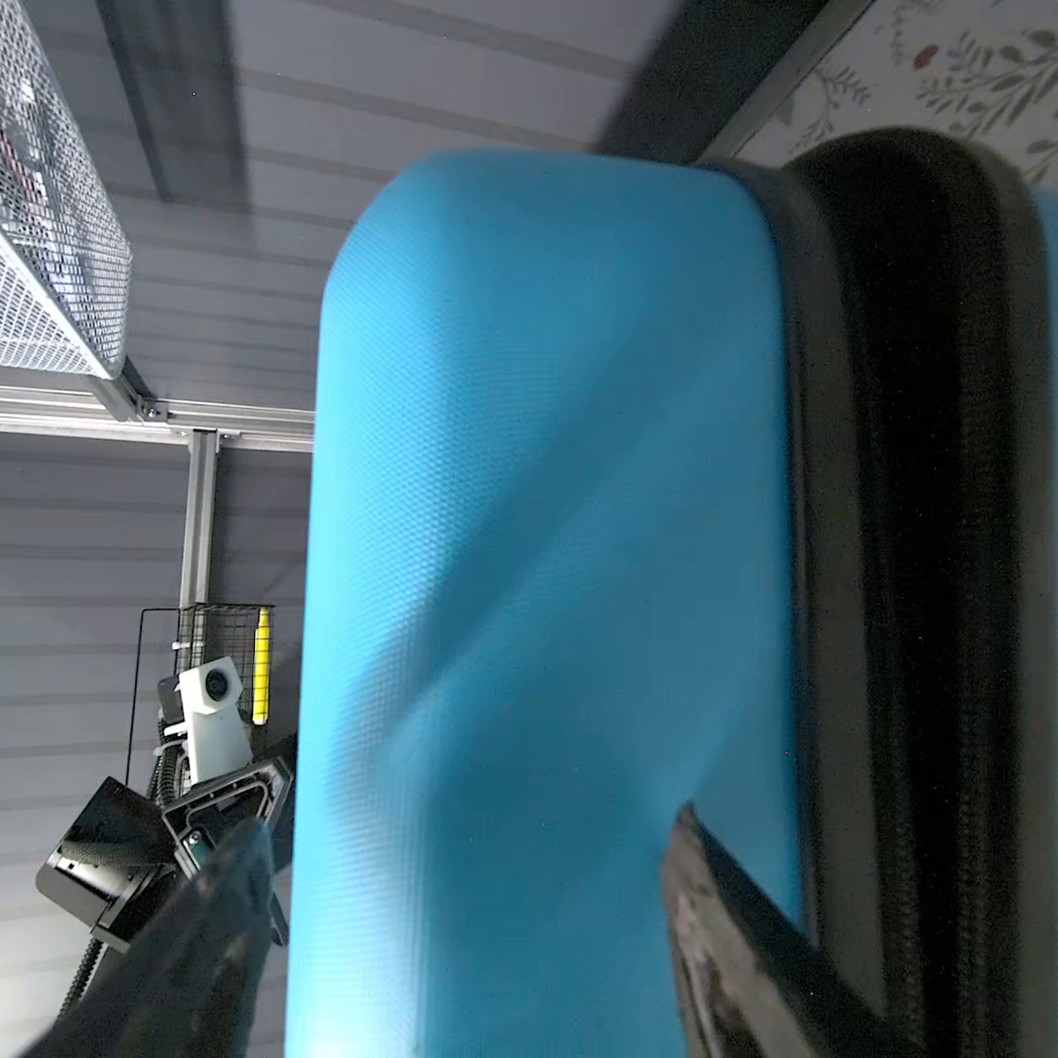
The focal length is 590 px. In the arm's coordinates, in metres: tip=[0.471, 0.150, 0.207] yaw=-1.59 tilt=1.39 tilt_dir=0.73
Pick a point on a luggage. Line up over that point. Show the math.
Luggage: at (525, 549)
Spot straight below the gripper: (465, 855)
Offset right in the picture: about 0.014 m
Offset up in the picture: about 0.043 m
Picture right, in the arm's axes = (cos(yaw), sin(yaw)) = (cos(-1.59), sin(-1.59)) = (-0.019, -1.000)
Picture up, in the arm's axes = (-sin(yaw), cos(yaw)) = (1.000, -0.019)
Move = offset right * picture right + offset up * picture up = 0.014 * (-0.019, -1.000) + 0.043 * (1.000, -0.019) = (0.043, -0.015) m
Target = tip + move = (0.471, 0.150) + (0.043, -0.015) = (0.514, 0.135) m
Distance to move = sqrt(0.043^2 + (-0.015)^2) = 0.046 m
Lined up before moving (within 0.02 m)? 0.046 >= 0.02, so no
